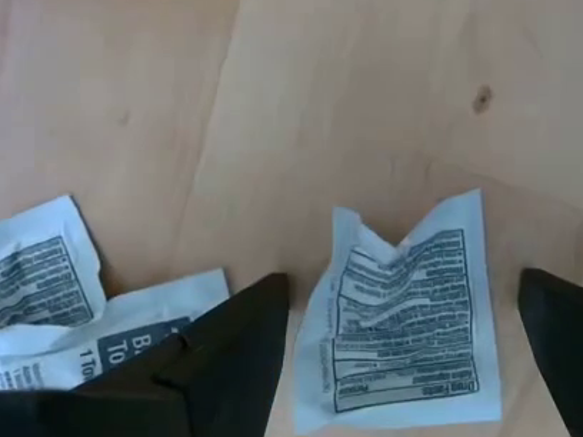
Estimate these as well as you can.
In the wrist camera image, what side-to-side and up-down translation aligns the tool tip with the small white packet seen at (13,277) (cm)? left 8.8, up 0.5
